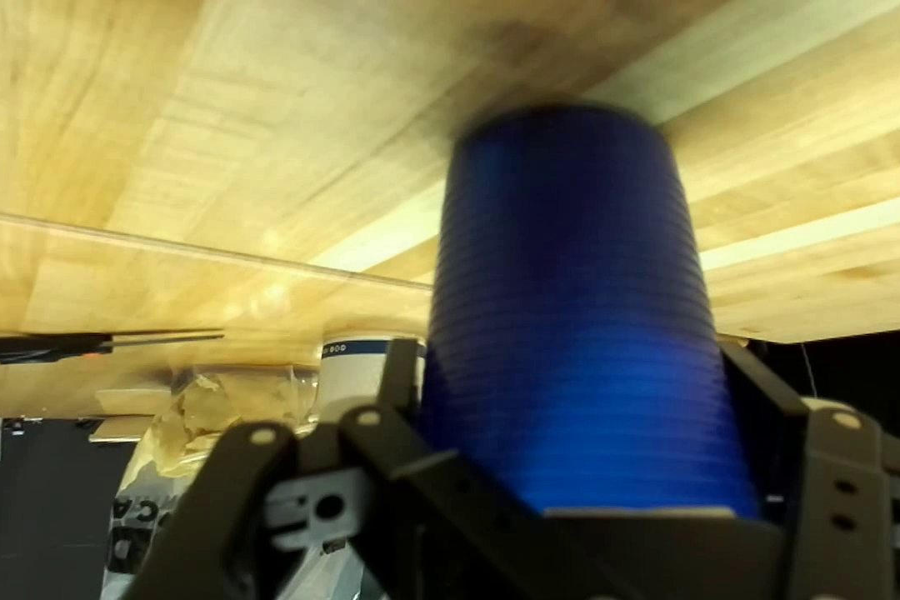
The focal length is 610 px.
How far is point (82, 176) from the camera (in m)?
0.19
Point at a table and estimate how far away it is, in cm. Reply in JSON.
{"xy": [125, 126], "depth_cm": 15.7}
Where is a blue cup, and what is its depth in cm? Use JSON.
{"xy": [575, 307], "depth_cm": 12.7}
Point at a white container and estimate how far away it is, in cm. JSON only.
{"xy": [351, 372], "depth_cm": 43.6}
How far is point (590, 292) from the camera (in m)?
0.13
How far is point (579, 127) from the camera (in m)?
0.15
